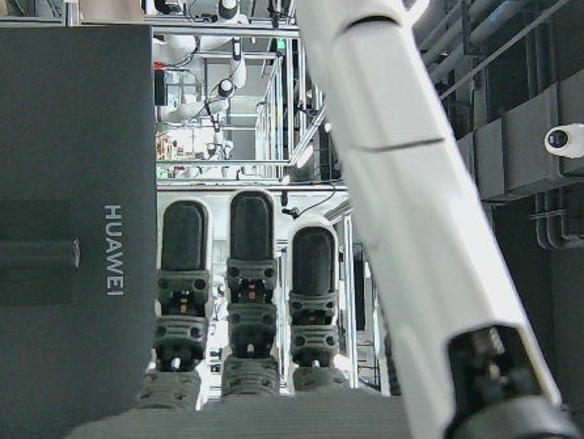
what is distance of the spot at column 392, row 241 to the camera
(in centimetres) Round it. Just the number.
12
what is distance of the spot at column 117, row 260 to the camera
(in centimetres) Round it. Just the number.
70
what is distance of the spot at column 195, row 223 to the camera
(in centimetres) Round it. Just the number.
21
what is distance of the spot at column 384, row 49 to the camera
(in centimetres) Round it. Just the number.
13
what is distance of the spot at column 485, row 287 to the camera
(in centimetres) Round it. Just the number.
10
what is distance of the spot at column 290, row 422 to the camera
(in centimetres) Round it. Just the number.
14
